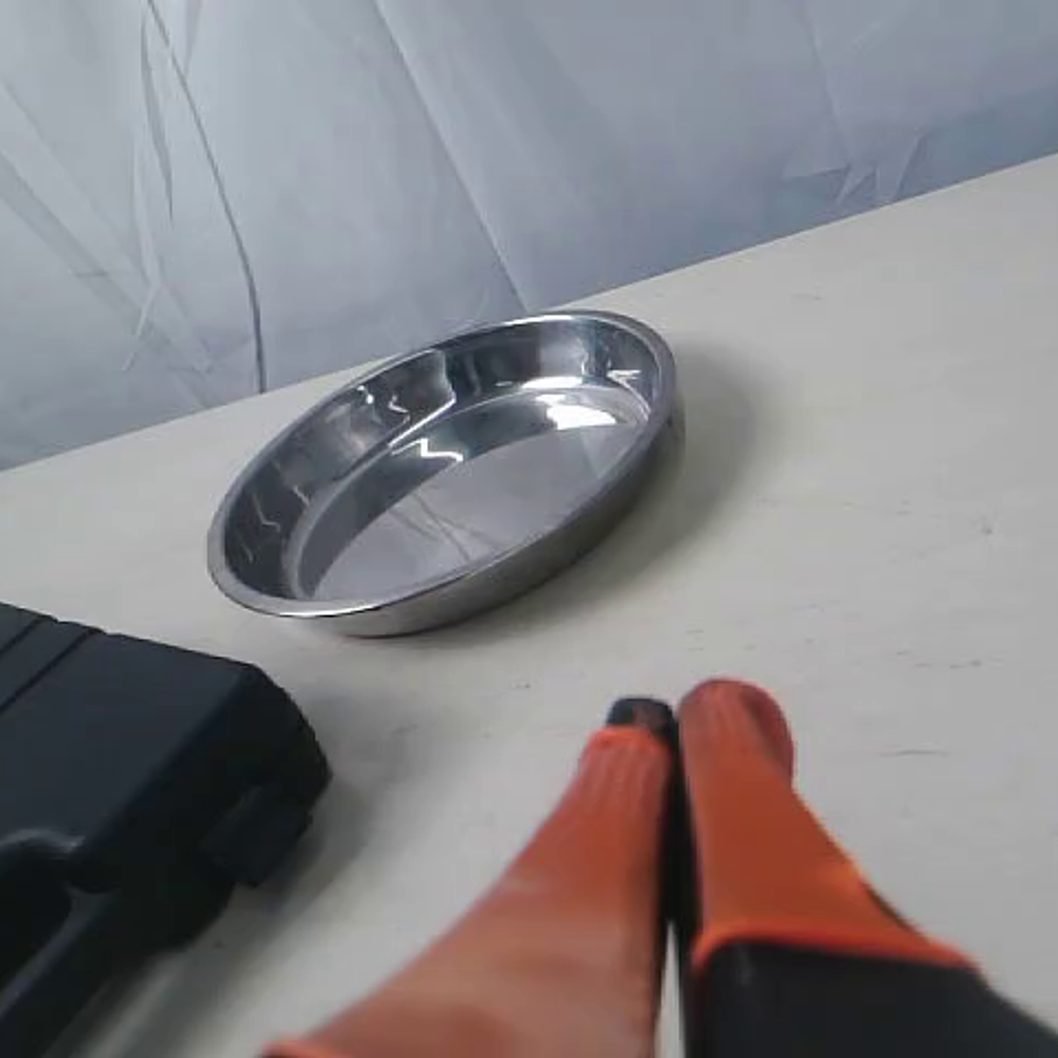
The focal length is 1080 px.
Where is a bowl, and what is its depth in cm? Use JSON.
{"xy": [450, 466], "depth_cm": 57.9}
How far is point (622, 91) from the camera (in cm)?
69.5
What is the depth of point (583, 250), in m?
0.757
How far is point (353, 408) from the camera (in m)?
0.589
